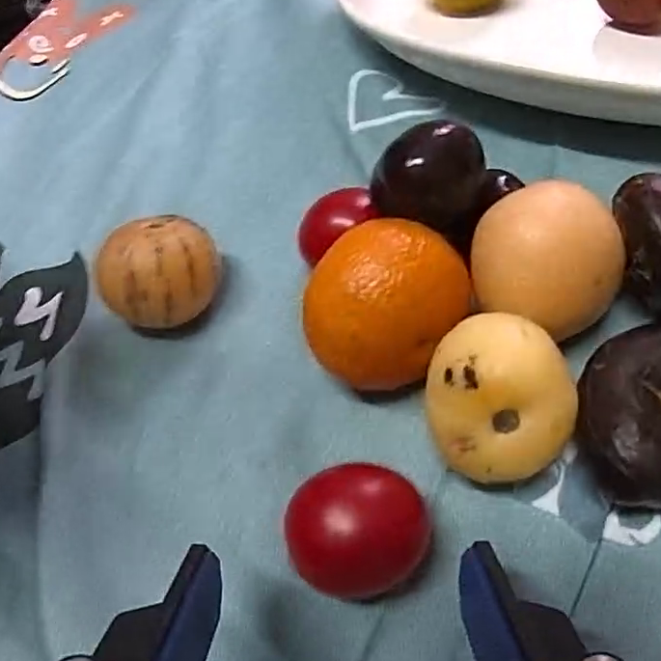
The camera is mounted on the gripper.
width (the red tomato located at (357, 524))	32 mm
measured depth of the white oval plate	217 mm
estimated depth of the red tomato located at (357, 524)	124 mm
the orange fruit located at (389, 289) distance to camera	136 mm
